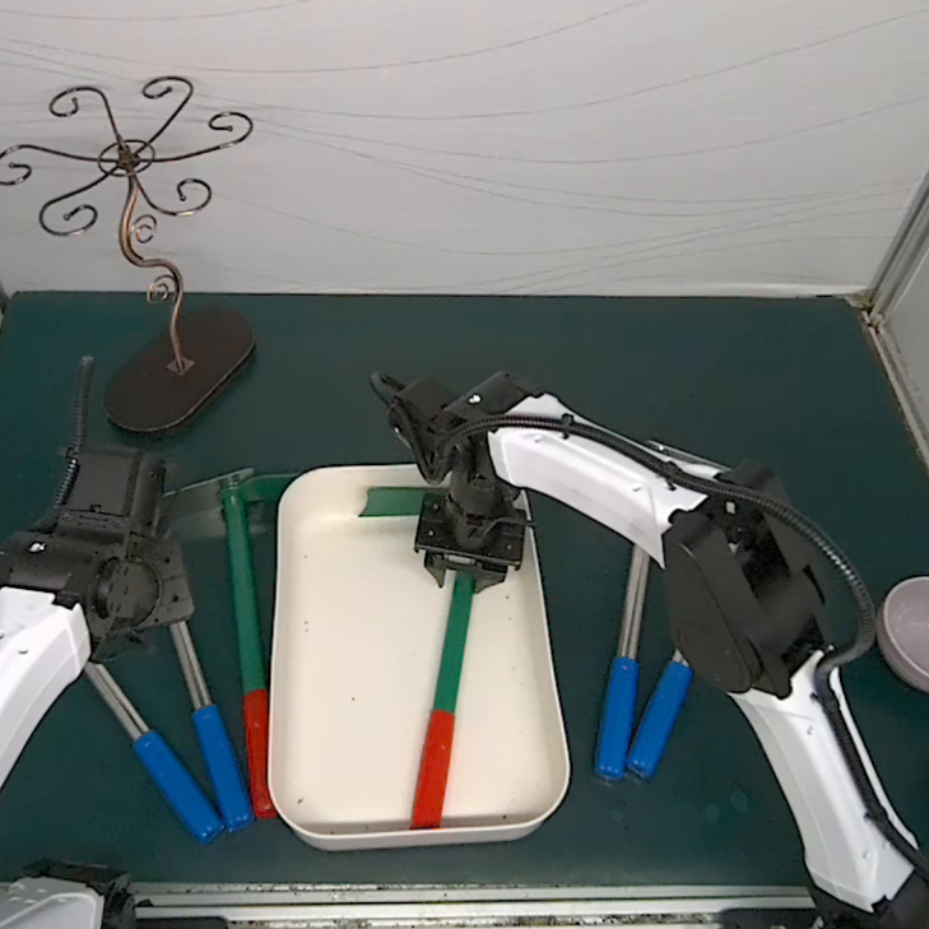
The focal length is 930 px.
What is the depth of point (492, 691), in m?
0.894
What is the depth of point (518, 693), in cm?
89.9
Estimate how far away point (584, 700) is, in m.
0.896
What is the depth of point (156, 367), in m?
1.148
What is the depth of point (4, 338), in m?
1.200
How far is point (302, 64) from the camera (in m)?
1.002
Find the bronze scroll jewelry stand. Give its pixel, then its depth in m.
(170, 374), 1.141 m
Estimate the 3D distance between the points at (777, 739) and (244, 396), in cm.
72.4
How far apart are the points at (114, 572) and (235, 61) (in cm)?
62.7
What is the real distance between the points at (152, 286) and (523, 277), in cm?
47.9
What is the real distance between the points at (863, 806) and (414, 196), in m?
0.801
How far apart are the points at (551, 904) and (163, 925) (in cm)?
32.4
